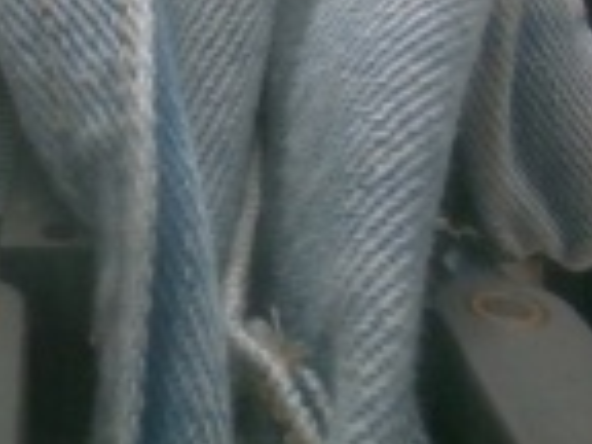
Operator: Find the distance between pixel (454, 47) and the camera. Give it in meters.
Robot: 0.081
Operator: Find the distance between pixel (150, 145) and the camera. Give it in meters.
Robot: 0.077
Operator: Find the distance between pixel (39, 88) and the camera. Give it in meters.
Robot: 0.076
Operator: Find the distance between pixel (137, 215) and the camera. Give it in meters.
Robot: 0.076
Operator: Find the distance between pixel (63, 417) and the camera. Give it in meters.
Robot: 0.080
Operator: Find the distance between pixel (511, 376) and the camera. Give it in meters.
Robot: 0.075
